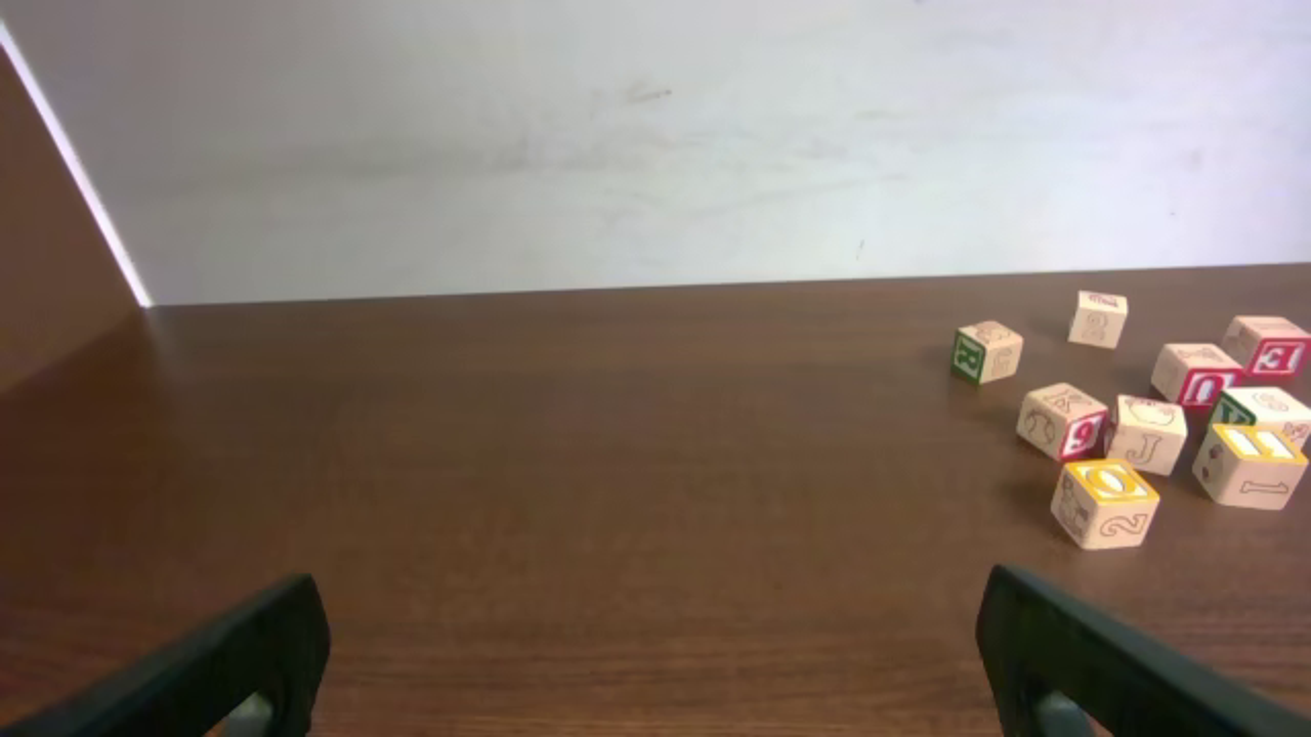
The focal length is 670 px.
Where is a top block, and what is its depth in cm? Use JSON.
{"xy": [1103, 308], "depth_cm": 47.4}
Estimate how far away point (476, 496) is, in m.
0.388
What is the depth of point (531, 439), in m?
0.436
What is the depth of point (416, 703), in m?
0.276
